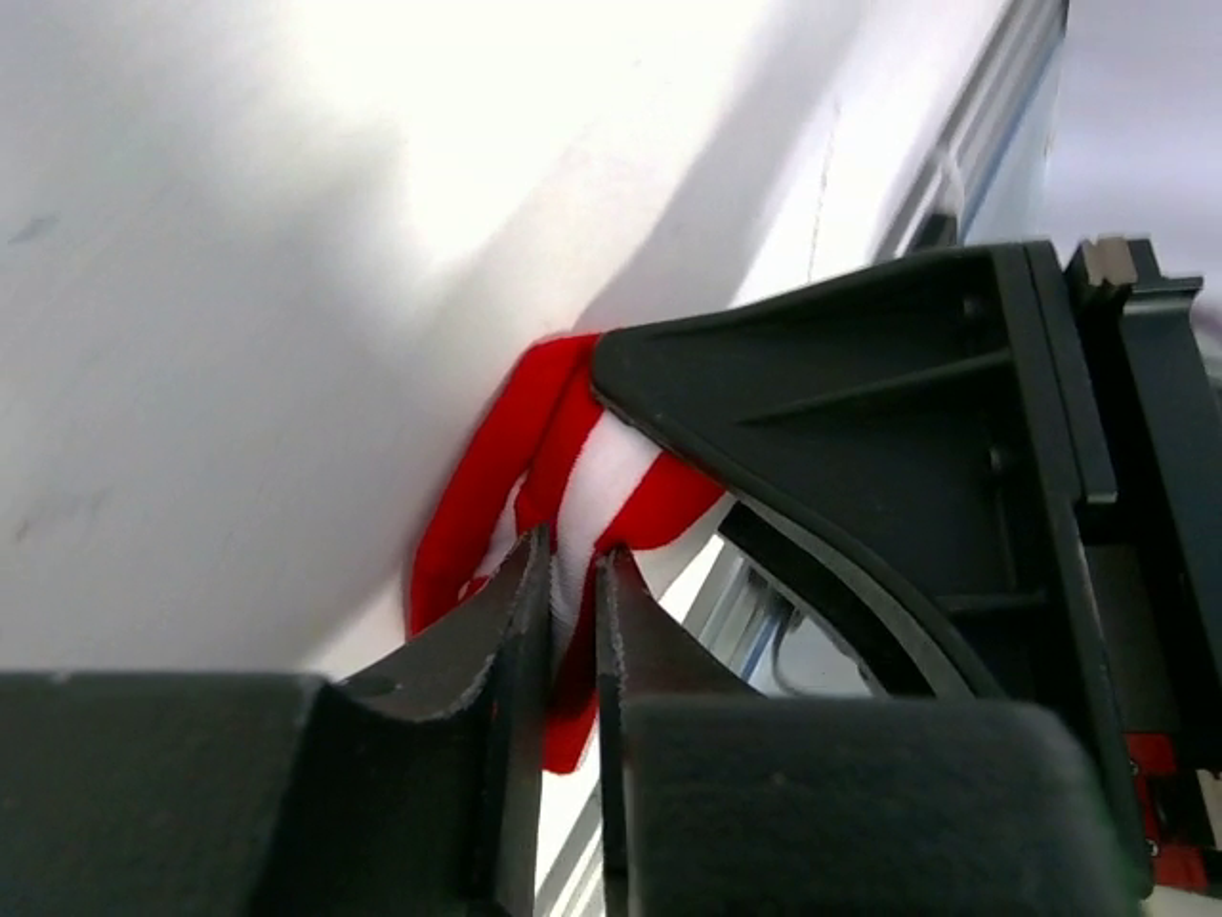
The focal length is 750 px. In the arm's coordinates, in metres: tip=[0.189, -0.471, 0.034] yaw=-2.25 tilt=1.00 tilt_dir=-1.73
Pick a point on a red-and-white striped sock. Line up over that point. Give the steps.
Red-and-white striped sock: pixel (554, 459)
Spot straight below the gripper: (578, 552)
Error right in the picture ~ 0.005 m (measured parallel to the ground, though from here the point appears left of the landing spot)
Error up in the picture ~ 0.017 m
Picture right, in the arm's axes = (cos(yaw), sin(yaw)) = (cos(-2.25), sin(-2.25)) = (-0.628, -0.778)
Picture up, in the arm's axes = (-sin(yaw), cos(yaw)) = (0.778, -0.628)
Move = error right * picture right + error up * picture up = 0.005 * (-0.628, -0.778) + 0.017 * (0.778, -0.628) = (0.010, -0.015) m
New position = tip + move = (0.189, -0.471) + (0.010, -0.015) = (0.199, -0.486) m
Length of the move = sqrt(0.010**2 + (-0.015)**2) = 0.018 m
Already lined up (within 0.02 m)? 0.018 < 0.02, so yes
